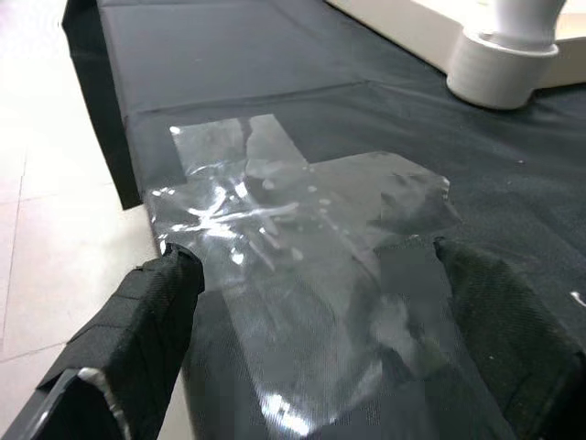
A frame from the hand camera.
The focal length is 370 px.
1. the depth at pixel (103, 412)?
6.2 cm
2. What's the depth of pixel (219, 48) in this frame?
28.7 cm
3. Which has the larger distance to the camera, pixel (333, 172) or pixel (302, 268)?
pixel (333, 172)
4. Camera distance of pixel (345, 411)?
10.2 cm
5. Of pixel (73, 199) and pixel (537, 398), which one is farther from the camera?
pixel (73, 199)
